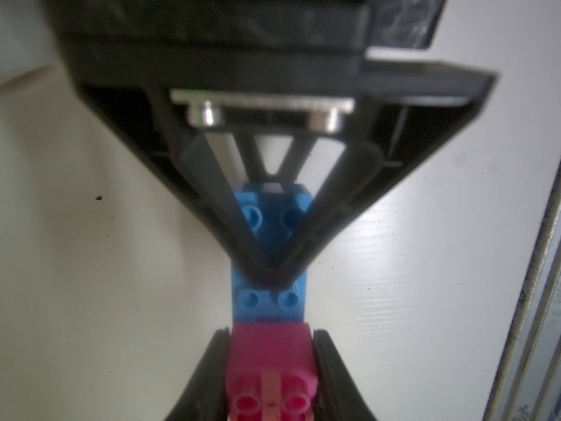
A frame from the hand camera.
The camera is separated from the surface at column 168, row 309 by 7.1 in.
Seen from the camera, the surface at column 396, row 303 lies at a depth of 7.7 in.
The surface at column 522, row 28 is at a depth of 5.6 in.
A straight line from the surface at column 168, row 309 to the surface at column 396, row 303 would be 7.2 in long.
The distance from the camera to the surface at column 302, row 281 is 3.6 in.
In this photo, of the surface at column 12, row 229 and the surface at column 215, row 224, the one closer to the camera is the surface at column 215, row 224.
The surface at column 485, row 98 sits 1.7 in from the camera.
